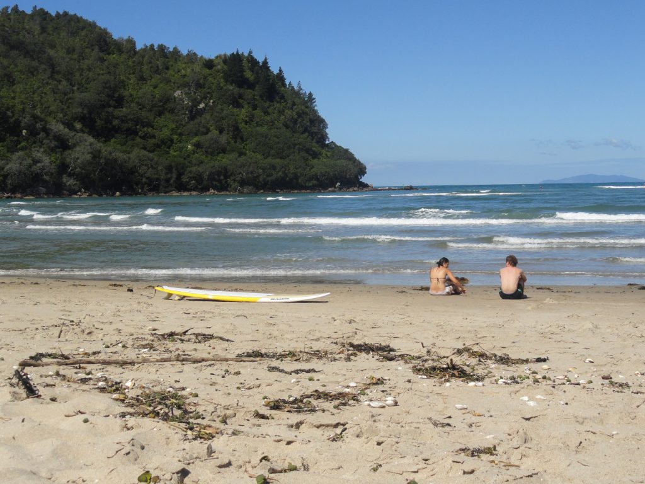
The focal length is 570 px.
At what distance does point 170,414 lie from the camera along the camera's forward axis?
3.81 m

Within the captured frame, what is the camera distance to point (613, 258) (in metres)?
15.4

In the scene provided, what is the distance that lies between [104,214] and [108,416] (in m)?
38.4

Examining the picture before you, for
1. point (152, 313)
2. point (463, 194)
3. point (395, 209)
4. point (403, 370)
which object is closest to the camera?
point (403, 370)

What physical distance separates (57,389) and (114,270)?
11.2 meters

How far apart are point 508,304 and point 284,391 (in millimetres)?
6049

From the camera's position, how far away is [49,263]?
1594cm

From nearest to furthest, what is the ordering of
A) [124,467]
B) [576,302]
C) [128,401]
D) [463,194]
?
[124,467], [128,401], [576,302], [463,194]

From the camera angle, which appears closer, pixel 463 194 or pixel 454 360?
pixel 454 360

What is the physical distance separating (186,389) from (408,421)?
5.64 ft

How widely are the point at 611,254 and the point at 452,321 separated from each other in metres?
10.9

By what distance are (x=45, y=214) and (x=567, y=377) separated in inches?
1606

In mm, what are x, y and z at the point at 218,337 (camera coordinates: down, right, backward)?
(1068, -1166, -6367)

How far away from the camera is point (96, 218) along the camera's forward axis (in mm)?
36125

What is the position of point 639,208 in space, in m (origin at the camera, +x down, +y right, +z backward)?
(-1.98, 18.63, -33.50)

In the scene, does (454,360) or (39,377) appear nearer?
(39,377)

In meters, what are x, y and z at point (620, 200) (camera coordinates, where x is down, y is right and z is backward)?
(-3.08, 22.24, -42.53)

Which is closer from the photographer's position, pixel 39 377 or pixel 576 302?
pixel 39 377

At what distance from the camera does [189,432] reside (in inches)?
138

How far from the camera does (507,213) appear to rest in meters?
32.9

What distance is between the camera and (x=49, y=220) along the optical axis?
3500 centimetres

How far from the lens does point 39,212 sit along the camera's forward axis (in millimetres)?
41344

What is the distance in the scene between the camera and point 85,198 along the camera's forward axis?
234 feet
